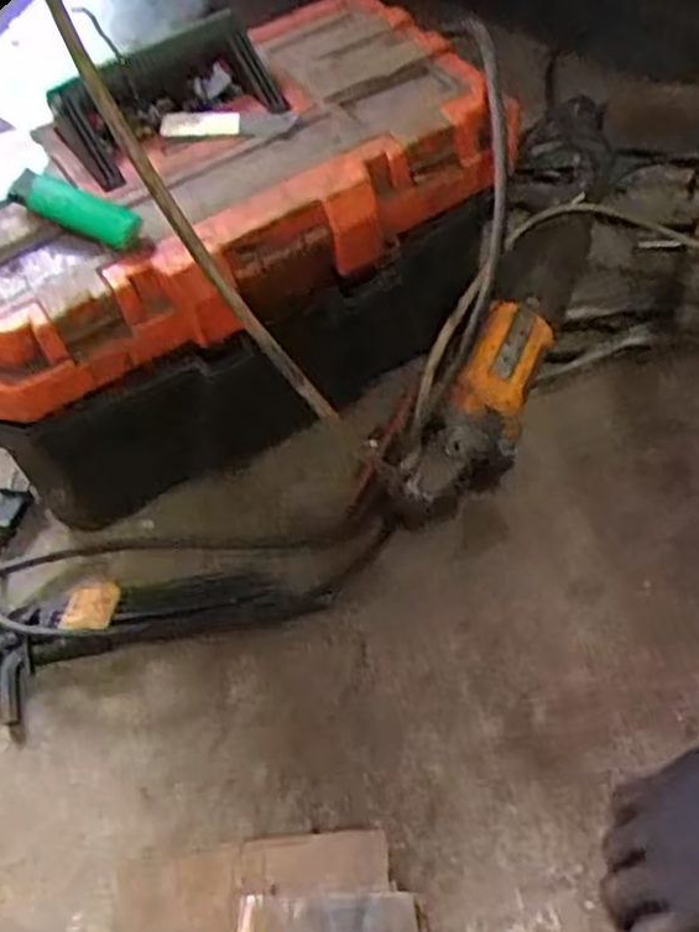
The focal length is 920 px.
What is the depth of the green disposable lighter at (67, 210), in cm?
51.8
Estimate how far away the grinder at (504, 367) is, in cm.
66.2
